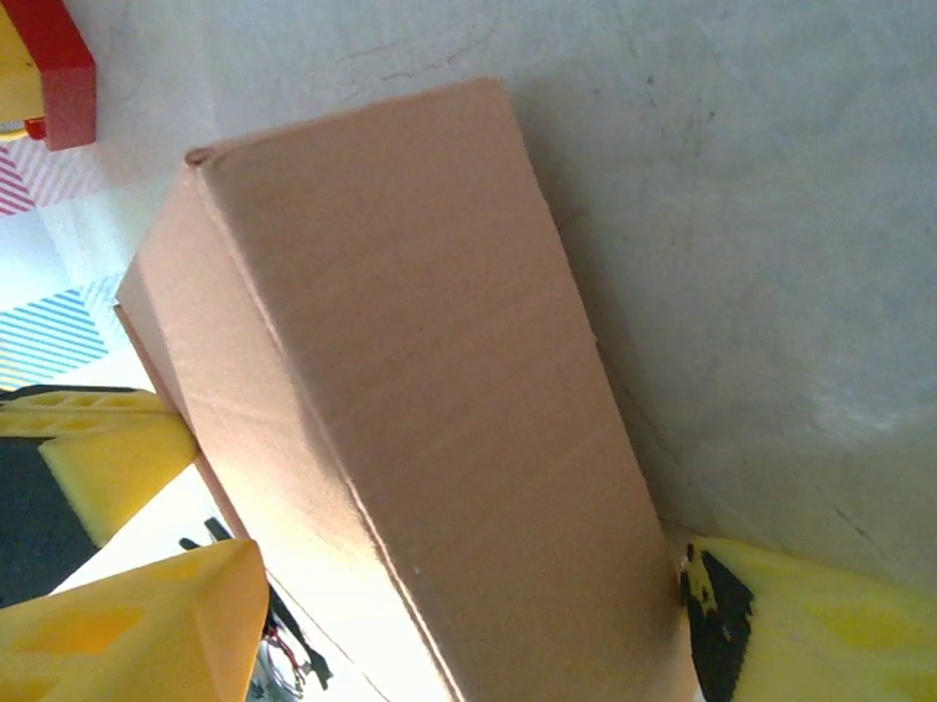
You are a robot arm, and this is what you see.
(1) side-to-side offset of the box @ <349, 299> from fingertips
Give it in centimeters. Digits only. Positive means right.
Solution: -1.4
